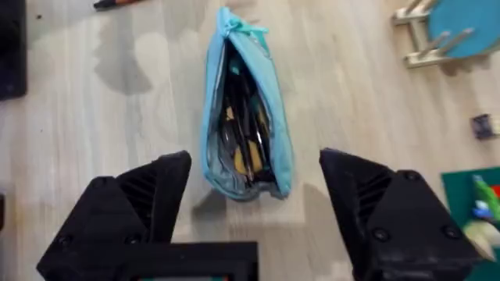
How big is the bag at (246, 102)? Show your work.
Real size ≈ 19.6 cm
Edge pixels: (246, 23), (246, 200)
Size in the image = 200 − 23 = 177 px
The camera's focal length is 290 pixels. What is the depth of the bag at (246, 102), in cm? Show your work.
Distance = focal length × real size / size in the image = 290 × 19.6 / 177 = 32.1 cm
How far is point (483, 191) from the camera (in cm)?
34.2
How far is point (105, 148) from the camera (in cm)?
37.4
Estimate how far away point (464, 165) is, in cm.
37.2
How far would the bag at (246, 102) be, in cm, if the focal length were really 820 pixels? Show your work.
Distance = focal length × real size / size in the image = 820 × 19.6 / 177 = 90.8 cm
